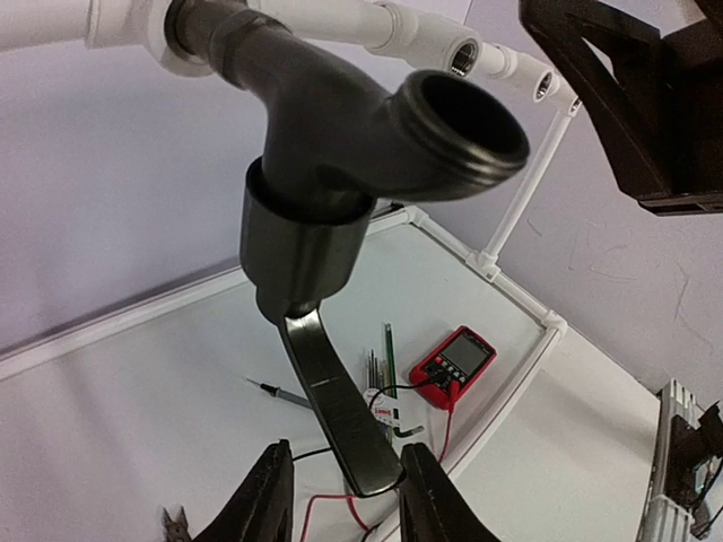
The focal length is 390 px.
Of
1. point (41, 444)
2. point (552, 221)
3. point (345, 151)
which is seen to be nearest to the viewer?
point (345, 151)

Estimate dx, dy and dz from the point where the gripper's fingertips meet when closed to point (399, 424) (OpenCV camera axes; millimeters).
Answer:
(57, 136, 333)

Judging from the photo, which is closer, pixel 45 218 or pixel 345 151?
pixel 345 151

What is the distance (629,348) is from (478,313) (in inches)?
14.41

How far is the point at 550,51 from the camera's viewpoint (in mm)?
82

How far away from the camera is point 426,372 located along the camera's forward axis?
1.572ft

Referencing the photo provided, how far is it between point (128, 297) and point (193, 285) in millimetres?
96

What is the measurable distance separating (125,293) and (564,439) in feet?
2.121

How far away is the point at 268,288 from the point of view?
89 mm

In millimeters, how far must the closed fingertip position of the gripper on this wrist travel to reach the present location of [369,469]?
18

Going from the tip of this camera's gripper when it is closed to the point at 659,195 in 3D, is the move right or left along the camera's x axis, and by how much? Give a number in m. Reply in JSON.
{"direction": "right", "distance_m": 0.103}

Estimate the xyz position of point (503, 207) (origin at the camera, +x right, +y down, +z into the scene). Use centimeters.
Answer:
(31.1, -11.6, 73.9)

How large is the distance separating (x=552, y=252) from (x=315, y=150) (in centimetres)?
75.7

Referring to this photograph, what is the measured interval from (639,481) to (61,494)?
75.9 cm

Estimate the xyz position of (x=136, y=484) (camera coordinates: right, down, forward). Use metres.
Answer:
(-0.212, 0.217, 0.294)

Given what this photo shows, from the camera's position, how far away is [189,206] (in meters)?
0.456

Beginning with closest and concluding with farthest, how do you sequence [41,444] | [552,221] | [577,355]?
[41,444] < [577,355] < [552,221]

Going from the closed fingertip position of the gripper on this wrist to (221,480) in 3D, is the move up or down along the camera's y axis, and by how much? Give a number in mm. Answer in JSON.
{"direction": "down", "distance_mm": 164}

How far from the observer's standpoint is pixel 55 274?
1.149ft

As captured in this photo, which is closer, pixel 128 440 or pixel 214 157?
pixel 128 440

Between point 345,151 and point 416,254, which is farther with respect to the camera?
point 416,254

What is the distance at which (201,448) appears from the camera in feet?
1.142

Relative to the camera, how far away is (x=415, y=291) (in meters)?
0.635

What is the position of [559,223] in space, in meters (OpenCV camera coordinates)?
(0.406, -0.080, 0.670)

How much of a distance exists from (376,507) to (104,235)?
425 mm

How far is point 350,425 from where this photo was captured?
0.082 metres

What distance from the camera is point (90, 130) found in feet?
0.981
